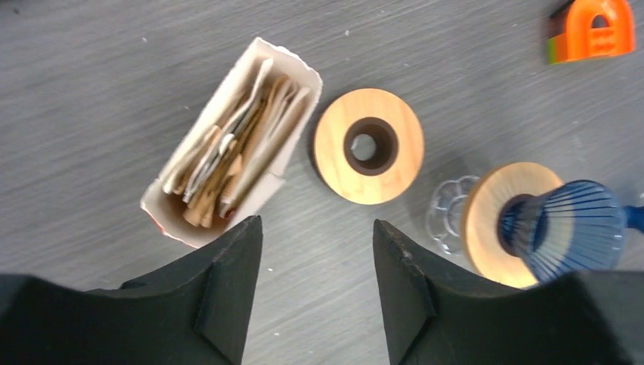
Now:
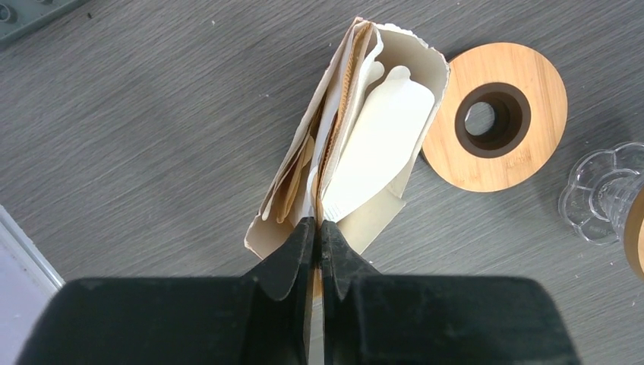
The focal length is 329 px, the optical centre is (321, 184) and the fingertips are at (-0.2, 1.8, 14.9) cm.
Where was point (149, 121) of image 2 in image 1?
[59, 116]
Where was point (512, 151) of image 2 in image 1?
[386, 172]
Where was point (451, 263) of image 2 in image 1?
[342, 272]
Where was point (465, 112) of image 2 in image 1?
[351, 139]
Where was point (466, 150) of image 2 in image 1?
[352, 168]
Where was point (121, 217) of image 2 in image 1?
[4, 213]
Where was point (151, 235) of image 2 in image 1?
[38, 234]
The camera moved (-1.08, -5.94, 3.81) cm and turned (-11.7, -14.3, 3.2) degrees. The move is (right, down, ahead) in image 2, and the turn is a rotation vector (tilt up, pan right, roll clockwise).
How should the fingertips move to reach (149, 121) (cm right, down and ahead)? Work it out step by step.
In image 1: (59, 116)
Lens distortion: small
With the camera's turn undone = (59, 116) rotated by (11.7, 14.3, -3.2) degrees = (158, 69)
Parallax in y = 69 − 121 = -52 px
Pixels from centre = 69 − 184 = -115 px
Depth = (focal length × move down − pixels from centre × move ahead) / parallax = (329 × (-5.94) − (-115) × 3.81) / (-52) = (-1954.26 − (-438.15)) / (-52) = -1516.11 / (-52) = 29.2 cm
Right of the camera = (x − centre x) × depth / focal length = (149 − 321) × 29.2 / 329 = -15.3 cm
Down from the camera = (y − centre y) × depth / focal length = (121 − 184) × 29.2 / 329 = -5.6 cm
From the fingertips = (right, down, depth) − fingertips = (-15.3, -5.6, 29.2) − (-0.2, 1.8, 14.9) = (-15.1, -7.4, 14.3) cm
Between the fingers? no
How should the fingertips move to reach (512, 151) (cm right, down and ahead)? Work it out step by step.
In image 1: (386, 172)
Lens distortion: small
With the camera's turn undone = (386, 172) rotated by (11.7, 14.3, -3.2) degrees = (479, 92)
Parallax in y = 92 − 151 = -59 px
Pixels from centre = 92 − 184 = -92 px
Depth = (focal length × move down − pixels from centre × move ahead) / parallax = (329 × (-5.94) − (-92) × 3.81) / (-59) = (-1954.26 − (-350.52)) / (-59) = -1603.74 / (-59) = 27.2 cm
Right of the camera = (x − centre x) × depth / focal length = (512 − 321) × 27.2 / 329 = 15.8 cm
Down from the camera = (y − centre y) × depth / focal length = (151 − 184) × 27.2 / 329 = -2.7 cm
From the fingertips = (right, down, depth) − fingertips = (15.8, -2.7, 27.2) − (-0.2, 1.8, 14.9) = (16.0, -4.5, 12.3) cm
Between the fingers? no
